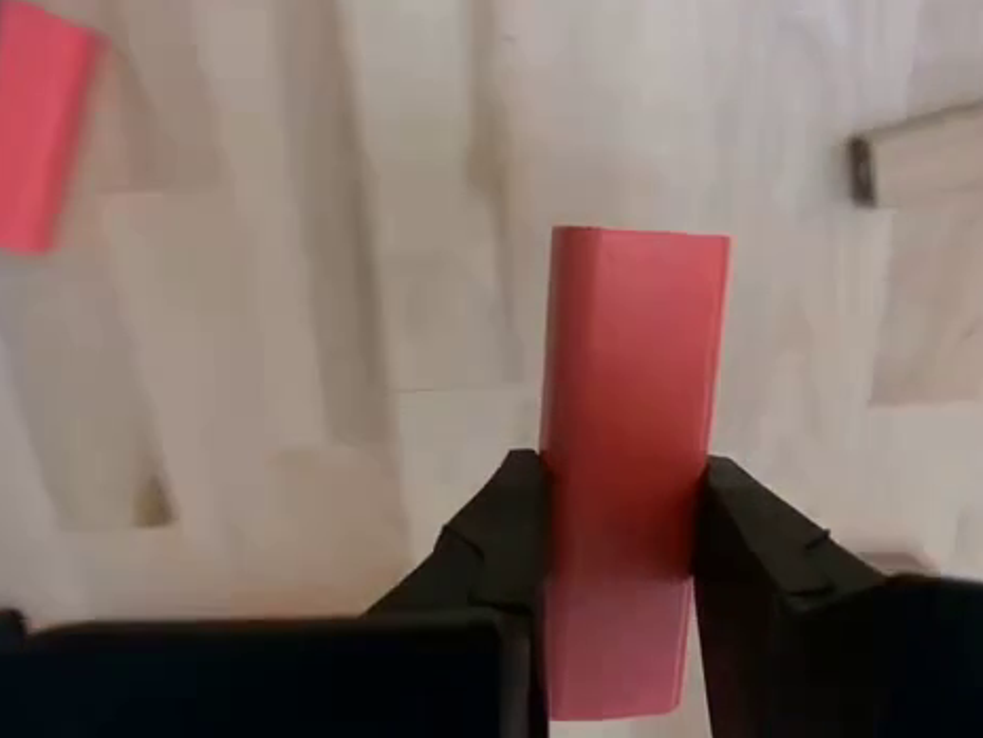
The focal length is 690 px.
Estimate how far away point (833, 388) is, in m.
0.267
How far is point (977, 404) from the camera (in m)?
0.273
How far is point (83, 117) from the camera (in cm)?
22.0
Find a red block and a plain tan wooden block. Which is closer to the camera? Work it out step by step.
Red block: at (641, 282), depth ≈ 9.4 cm
Plain tan wooden block: at (965, 146), depth ≈ 23.5 cm
Comparison: 9.4 < 23.5
Answer: red block
